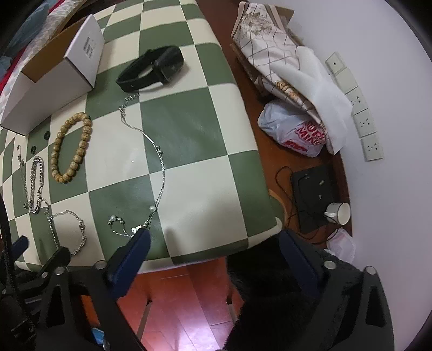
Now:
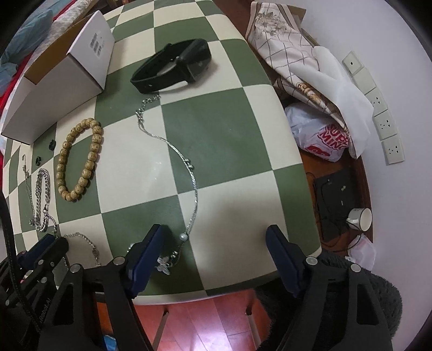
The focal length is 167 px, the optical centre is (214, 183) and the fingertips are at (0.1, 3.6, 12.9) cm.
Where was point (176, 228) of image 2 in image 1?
[147, 201]
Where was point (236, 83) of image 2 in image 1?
[203, 83]
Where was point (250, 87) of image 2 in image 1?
[215, 86]
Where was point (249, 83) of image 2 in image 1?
[214, 82]
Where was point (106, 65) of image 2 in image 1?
[96, 65]
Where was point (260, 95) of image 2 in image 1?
[223, 94]
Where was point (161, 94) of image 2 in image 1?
[140, 93]
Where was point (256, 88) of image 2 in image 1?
[220, 87]
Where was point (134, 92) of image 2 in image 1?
[119, 90]
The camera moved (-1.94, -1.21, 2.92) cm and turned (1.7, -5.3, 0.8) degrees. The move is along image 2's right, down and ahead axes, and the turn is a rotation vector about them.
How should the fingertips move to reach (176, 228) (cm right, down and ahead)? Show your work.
Match in image 1: (147, 201)
Lens distortion: small
Without the rotation = (147, 201) rotated by (-1.7, 5.3, -0.8) degrees = (164, 206)
Shift in y = 206 - 228 = -22 px
Pixels from centre = 206 - 183 = 23 px
Depth = (focal length * move down - pixels from centre * move ahead) / shift = (167 * (-1.21) - 23 * 2.92) / (-22) = (-202.07 - 67.16) / (-22) = -269.23 / (-22) = 12.2 cm
Right of the camera ~ -2.9 cm
Down from the camera ~ 3.4 cm
From the fingertips = (right, down, depth) - fingertips = (-2.9, 3.4, 12.2) - (0.1, 3.6, 12.9) = (-3.0, -0.2, -0.7) cm
Would closing now pinch that exact spot? maybe
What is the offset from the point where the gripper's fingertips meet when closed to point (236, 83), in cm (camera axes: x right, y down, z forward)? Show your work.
Match in image 1: (203, 83)
Lens distortion: too large to triangulate
Depth ~ 13.6 cm
Right of the camera ~ 2.0 cm
Down from the camera ~ -9.4 cm
From the fingertips = (right, down, depth) - fingertips = (2.0, -9.4, 13.6) - (0.1, 3.6, 12.9) = (1.9, -13.0, 0.7) cm
Would closing now pinch that exact spot? no
